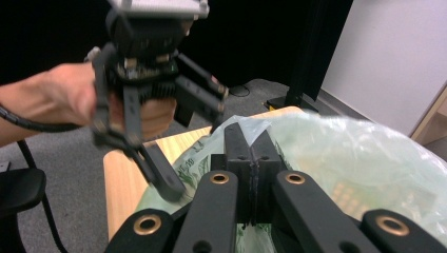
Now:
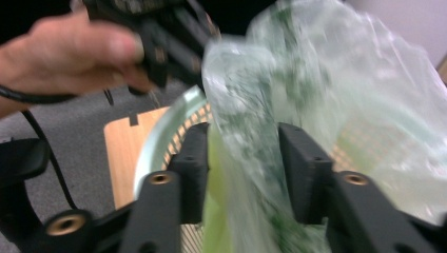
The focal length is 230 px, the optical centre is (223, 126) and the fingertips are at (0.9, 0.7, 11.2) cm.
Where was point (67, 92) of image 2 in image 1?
[71, 122]
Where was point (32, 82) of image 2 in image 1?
[40, 112]
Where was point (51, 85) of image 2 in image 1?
[57, 116]
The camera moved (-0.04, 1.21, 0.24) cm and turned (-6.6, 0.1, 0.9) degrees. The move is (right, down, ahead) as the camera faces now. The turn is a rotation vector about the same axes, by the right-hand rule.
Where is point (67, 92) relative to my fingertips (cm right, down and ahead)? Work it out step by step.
Match in image 1: (71, 122)
Lens distortion: small
Corrected for the turn = (71, 122) rotated by (6.6, -0.1, -0.9) degrees = (69, 98)
Disparity in y = 98 − 92 = 6 px, too small to triangulate
Depth ≈ 22.3 cm
Right of the camera = (x − centre x) × depth / focal length = (67 − 223) × 22.3 / 230 = -15.1 cm
Down from the camera = (y − centre y) × depth / focal length = (92 − 126) × 22.3 / 230 = -3.3 cm
From the fingertips = (right, down, depth) − fingertips = (-15.1, -3.3, 22.3) − (0.9, 0.7, 11.2) = (-16.0, -4.0, 11.1) cm
Between the fingers? no
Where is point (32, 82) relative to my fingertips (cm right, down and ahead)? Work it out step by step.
Match in image 1: (40, 112)
Lens distortion: small
Corrected for the turn = (40, 112) rotated by (6.6, -0.1, -0.9) degrees = (37, 88)
Disparity in y = 88 − 82 = 6 px, too small to triangulate
Depth ≈ 21.5 cm
Right of the camera ≈ -18.1 cm
Down from the camera ≈ -4.1 cm
From the fingertips = (right, down, depth) − fingertips = (-18.1, -4.1, 21.5) − (0.9, 0.7, 11.2) = (-19.0, -4.8, 10.3) cm
Between the fingers? no
